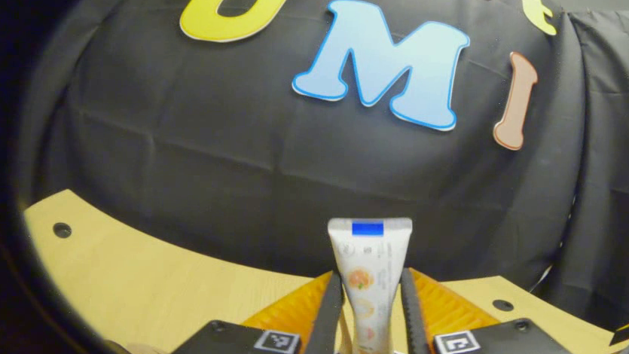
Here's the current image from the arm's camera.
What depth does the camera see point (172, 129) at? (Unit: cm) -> About 52.2 centimetres
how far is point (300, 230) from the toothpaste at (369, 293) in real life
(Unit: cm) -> About 47.4 centimetres
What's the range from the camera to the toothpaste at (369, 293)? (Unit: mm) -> About 111 millimetres
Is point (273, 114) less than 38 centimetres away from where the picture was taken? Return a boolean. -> False
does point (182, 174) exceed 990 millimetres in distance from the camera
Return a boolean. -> False
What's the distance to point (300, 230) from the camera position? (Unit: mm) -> About 575 millimetres
